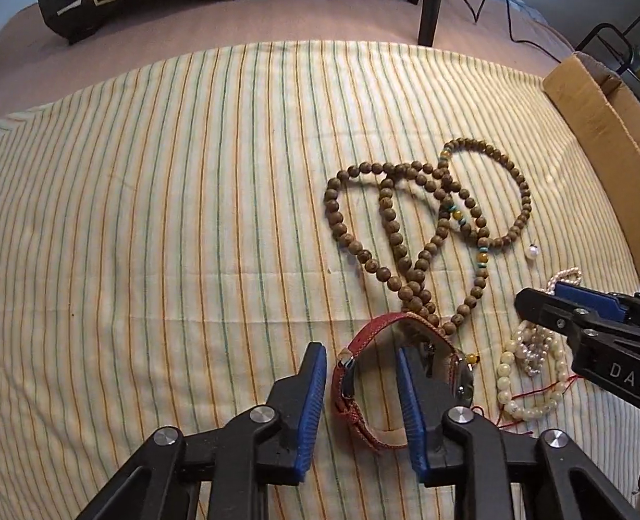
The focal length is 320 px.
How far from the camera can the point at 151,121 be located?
0.164 m

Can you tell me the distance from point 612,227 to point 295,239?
11.23 inches

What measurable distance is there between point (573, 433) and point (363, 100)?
0.264m

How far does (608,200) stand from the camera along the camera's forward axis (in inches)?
8.56

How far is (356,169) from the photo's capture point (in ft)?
0.538

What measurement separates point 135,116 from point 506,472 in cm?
23.6

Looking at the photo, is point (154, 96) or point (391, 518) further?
point (154, 96)

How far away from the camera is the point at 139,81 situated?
0.569 ft

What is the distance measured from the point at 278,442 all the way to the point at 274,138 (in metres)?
0.153

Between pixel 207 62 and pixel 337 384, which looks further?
pixel 207 62

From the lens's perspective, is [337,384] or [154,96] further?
[154,96]

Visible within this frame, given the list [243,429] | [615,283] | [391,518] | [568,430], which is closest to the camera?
[243,429]

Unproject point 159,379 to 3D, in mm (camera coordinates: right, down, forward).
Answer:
(-72, 51, 122)

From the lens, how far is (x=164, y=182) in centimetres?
15.3

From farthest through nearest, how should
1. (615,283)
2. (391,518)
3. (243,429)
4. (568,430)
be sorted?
1. (615,283)
2. (568,430)
3. (391,518)
4. (243,429)

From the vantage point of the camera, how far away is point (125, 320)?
0.128 m

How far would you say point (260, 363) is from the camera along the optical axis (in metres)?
0.132

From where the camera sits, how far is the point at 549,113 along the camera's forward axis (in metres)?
0.243

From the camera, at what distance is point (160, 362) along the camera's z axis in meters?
0.125

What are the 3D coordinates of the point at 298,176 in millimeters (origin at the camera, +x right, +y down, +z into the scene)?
(-12, -44, 165)

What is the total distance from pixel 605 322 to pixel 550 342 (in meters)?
0.073

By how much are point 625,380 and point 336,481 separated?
12.8 centimetres

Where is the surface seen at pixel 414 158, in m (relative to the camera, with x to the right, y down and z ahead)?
(0.056, -0.062, 0.183)
